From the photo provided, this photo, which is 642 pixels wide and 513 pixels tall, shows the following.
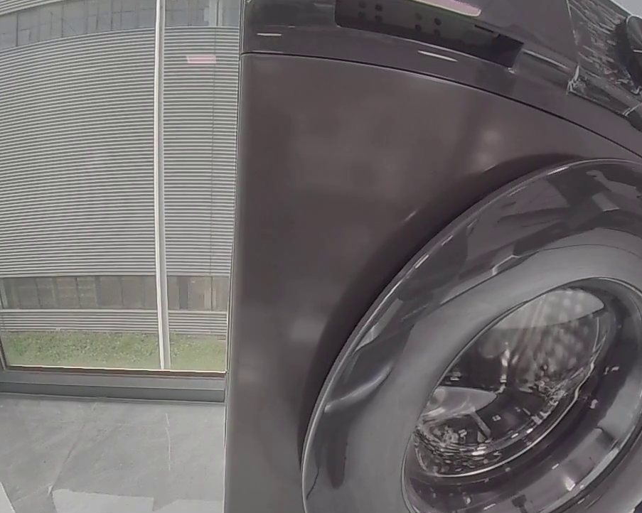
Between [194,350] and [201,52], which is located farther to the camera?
[194,350]

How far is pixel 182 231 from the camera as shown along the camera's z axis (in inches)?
36.98

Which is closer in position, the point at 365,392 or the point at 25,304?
the point at 365,392

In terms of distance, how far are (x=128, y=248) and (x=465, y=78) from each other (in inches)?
35.85

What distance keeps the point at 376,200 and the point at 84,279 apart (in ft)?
3.12

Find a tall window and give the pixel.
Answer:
(87, 104)

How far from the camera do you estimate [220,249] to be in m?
0.97

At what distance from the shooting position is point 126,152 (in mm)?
866

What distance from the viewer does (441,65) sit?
22.8cm

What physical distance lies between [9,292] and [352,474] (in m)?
1.11

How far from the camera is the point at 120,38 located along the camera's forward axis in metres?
0.81

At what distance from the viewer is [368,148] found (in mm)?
233

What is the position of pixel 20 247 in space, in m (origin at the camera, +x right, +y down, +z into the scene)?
(-0.820, -0.075, 0.836)

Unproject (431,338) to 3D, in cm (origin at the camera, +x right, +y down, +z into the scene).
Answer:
(7.3, 5.0, 24.0)

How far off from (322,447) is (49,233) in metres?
0.98

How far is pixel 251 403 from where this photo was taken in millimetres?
258

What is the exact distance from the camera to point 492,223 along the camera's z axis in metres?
0.22

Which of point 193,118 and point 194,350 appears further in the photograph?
point 194,350
